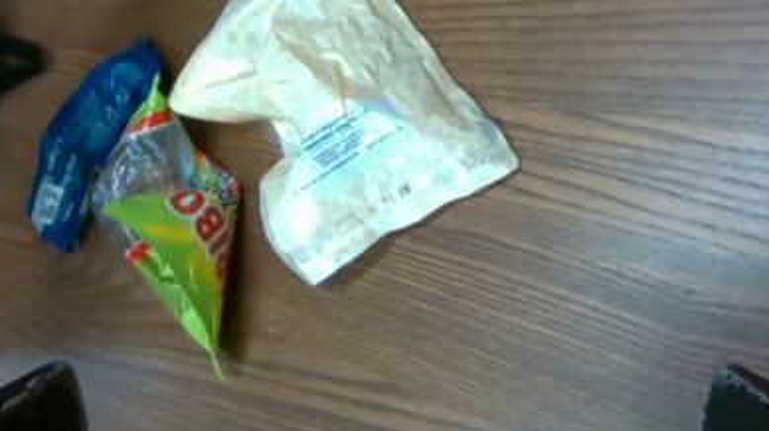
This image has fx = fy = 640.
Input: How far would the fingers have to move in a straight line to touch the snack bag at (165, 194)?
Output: 32.5 cm
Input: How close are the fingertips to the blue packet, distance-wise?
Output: 42.3 cm
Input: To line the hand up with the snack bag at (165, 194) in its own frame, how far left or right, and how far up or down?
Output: left 13.8 cm, down 10.8 cm
